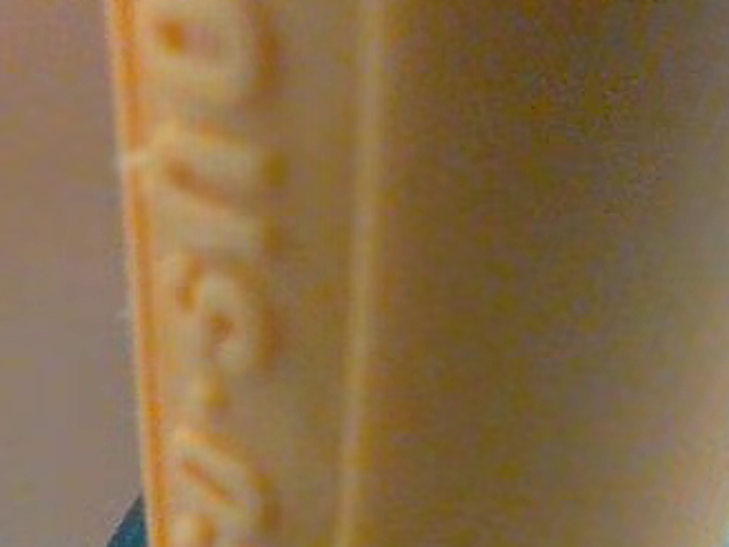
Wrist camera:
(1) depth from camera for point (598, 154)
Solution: ~4.5 cm
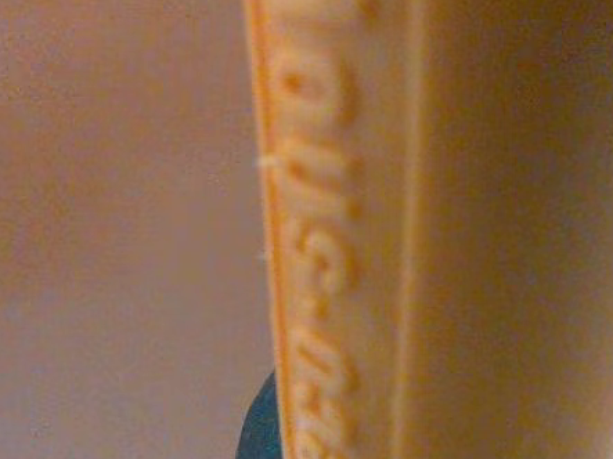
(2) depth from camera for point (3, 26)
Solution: ~51.9 cm
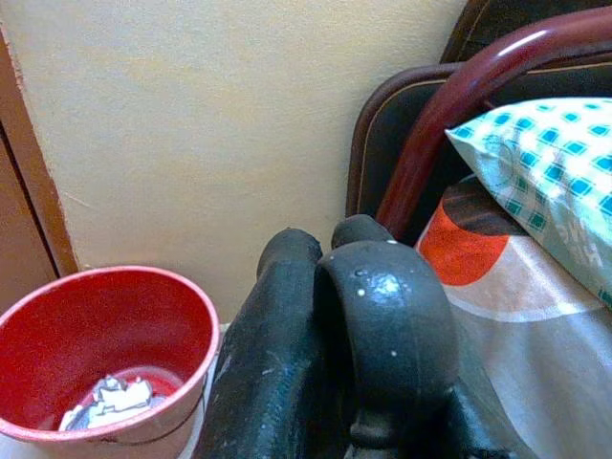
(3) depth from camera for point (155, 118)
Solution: ~49.1 cm
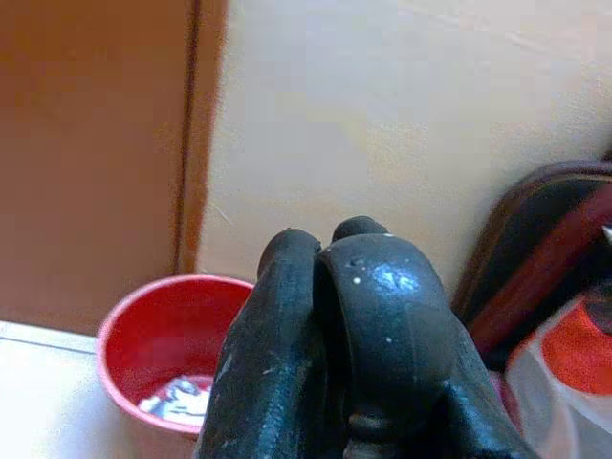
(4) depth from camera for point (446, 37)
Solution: ~45.0 cm
